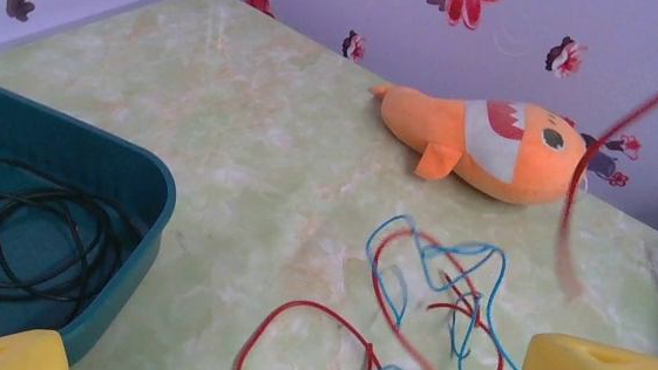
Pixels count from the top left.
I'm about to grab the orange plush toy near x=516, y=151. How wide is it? The true width of the orange plush toy near x=516, y=151 is 7.9 cm.
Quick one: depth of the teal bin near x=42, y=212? The teal bin near x=42, y=212 is at a depth of 34.5 cm.
